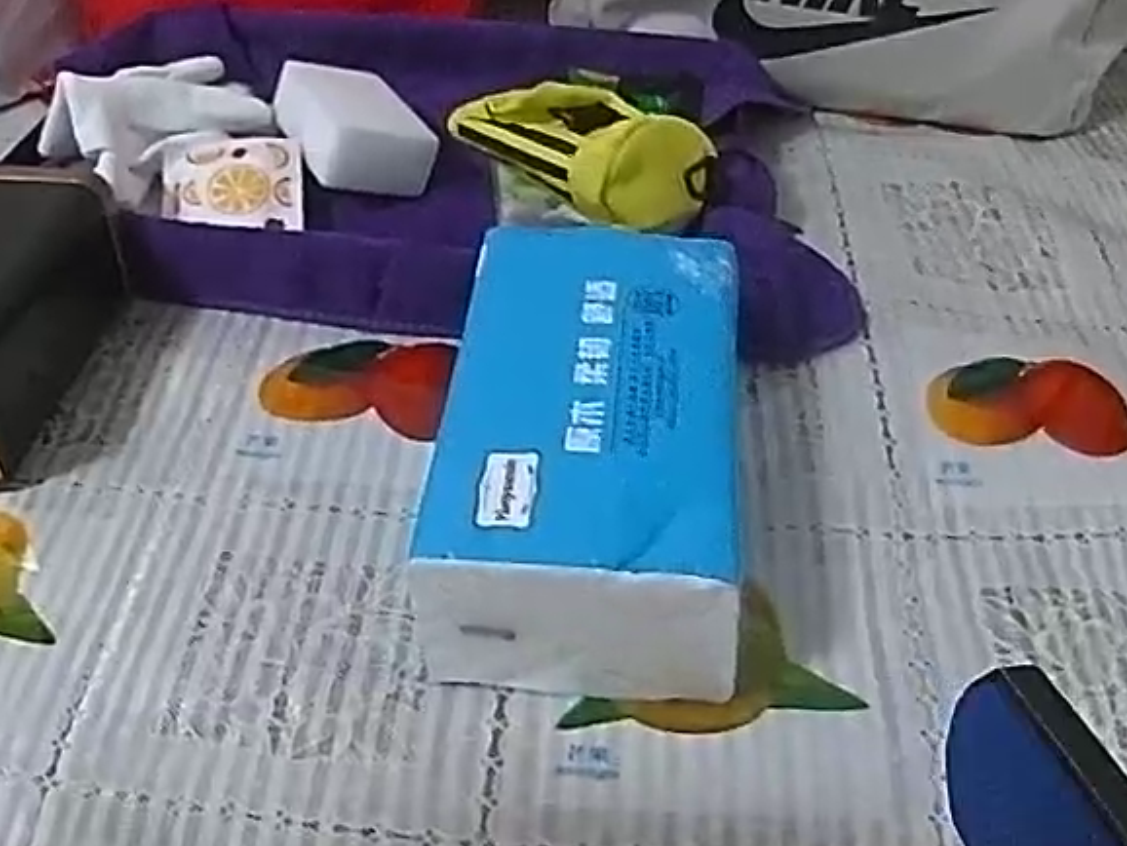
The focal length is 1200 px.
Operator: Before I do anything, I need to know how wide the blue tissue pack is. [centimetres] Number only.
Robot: 8.4
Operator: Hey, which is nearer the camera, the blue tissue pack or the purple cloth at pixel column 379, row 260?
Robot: blue tissue pack
